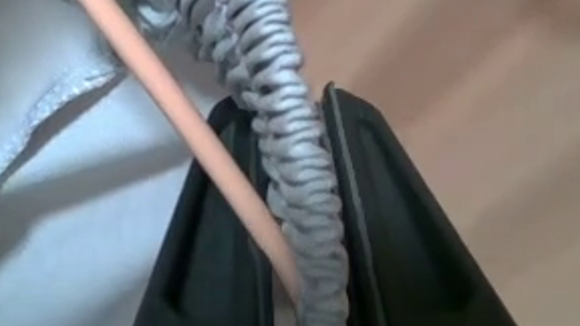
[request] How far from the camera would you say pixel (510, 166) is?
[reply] About 26.9 in.
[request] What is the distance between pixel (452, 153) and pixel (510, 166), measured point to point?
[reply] About 2.5 in.
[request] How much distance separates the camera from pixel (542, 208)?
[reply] About 26.6 in.
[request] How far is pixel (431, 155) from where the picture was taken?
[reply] About 29.1 in.
